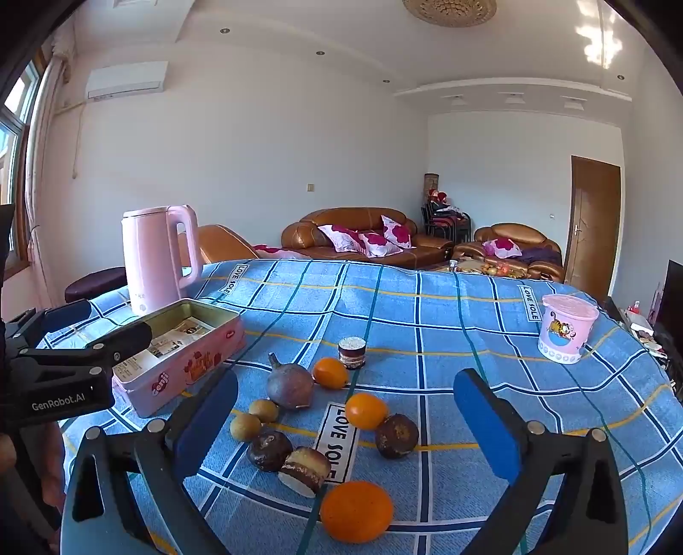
**Any idea how far the fig-like fruit at pixel (290, 384) is from the dark passion fruit at pixel (397, 435)?**
about 0.11 meters

**Which is closest to the camera between the dark passion fruit at pixel (397, 435) and the fig-like fruit at pixel (290, 384)?**
the dark passion fruit

**Which is nearer in depth, point (488, 197) or point (551, 181)?**
point (551, 181)

**Depth-wise, how much farther is point (252, 107) than point (208, 90)?**
about 0.37 meters

**Please determine how far apart point (361, 305) and point (488, 197) are.**
about 4.18 meters

**Identify whichever of point (361, 305) and point (192, 141) lies farther from the camera.**
point (192, 141)

**Point (208, 90) to point (192, 141), how far?**
about 0.57 meters

**Could you check if point (176, 150) is closer to the camera than 3.8 meters? Reply YES or NO.**
YES

